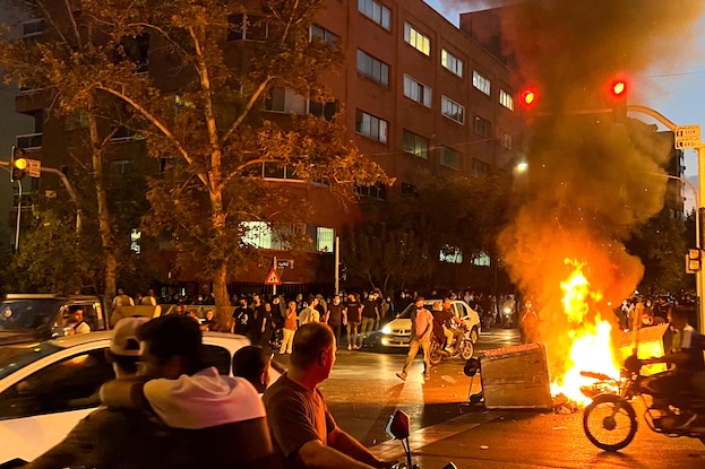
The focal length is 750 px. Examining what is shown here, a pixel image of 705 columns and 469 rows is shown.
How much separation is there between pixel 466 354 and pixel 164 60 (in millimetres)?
20100

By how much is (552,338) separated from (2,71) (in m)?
35.6

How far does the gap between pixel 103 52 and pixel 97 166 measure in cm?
450

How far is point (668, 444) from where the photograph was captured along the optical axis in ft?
28.1

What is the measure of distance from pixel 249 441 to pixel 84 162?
2630cm

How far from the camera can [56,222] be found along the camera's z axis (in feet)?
79.5

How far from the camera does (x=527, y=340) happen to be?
18647mm

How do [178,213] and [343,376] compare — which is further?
[178,213]

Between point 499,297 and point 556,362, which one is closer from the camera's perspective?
point 556,362

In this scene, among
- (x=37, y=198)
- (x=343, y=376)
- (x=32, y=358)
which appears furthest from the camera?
(x=37, y=198)

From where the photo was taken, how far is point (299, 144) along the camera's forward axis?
19.3 meters

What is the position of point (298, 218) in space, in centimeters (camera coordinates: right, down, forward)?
(-155, -45, 2169)

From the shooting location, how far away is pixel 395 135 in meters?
38.4

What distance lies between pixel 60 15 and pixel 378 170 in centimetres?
1551

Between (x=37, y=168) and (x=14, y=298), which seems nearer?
(x=14, y=298)

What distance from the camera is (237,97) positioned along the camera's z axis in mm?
22782

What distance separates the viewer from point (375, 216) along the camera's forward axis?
35096mm

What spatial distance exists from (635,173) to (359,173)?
7.10 meters

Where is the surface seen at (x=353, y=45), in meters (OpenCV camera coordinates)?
(0.09, -8.70, 34.92)

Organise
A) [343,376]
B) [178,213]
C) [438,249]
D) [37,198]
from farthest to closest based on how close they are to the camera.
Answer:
1. [438,249]
2. [37,198]
3. [178,213]
4. [343,376]

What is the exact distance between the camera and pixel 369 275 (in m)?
31.8

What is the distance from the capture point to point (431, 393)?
13.3 m

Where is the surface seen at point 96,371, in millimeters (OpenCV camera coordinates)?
(-1941, 1046, 5788)
